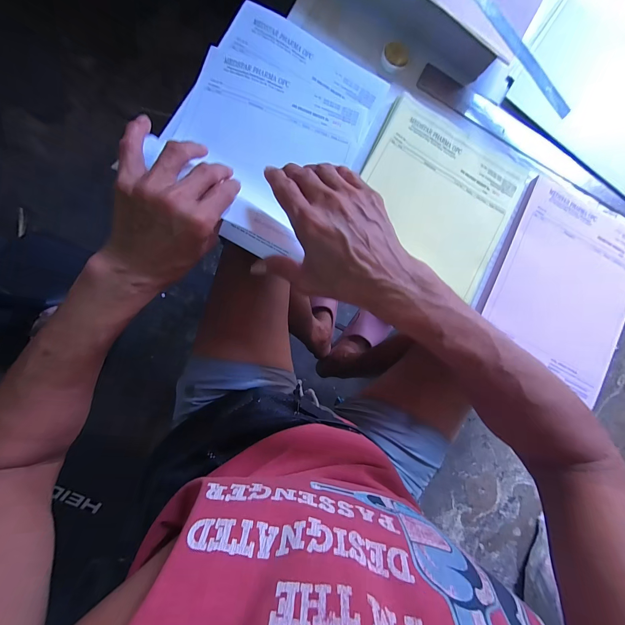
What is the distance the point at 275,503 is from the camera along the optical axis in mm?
207

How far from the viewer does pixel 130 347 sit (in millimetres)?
1133

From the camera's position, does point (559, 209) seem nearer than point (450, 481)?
Yes

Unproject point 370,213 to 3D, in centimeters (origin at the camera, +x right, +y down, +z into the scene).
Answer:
(4.7, -8.1, 24.2)

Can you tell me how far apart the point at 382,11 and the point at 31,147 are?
4.206ft

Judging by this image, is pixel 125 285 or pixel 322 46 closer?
pixel 125 285

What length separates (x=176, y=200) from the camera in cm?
23.1

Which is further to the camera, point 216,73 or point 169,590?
point 216,73

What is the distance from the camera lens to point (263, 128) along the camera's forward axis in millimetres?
378

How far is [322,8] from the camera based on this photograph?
0.421 metres

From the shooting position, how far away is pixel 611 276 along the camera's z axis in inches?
17.40

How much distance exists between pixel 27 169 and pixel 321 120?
125.1cm

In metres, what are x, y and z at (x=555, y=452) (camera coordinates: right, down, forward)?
(0.207, 0.119, 0.252)

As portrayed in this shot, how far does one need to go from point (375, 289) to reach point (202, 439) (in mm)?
305

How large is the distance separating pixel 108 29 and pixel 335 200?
1.587 m

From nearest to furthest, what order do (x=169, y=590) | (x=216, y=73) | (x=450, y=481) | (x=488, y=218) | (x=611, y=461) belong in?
(x=169, y=590)
(x=611, y=461)
(x=216, y=73)
(x=488, y=218)
(x=450, y=481)

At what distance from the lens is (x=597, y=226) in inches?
17.54

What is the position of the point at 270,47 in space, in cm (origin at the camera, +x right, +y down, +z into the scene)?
(-5.5, -34.3, 38.4)

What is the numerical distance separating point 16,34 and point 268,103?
4.099 ft

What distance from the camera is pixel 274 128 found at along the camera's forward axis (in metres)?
0.380

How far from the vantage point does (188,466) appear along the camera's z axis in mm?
352

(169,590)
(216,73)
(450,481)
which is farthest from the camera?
(450,481)

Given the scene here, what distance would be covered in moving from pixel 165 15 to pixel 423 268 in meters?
1.692
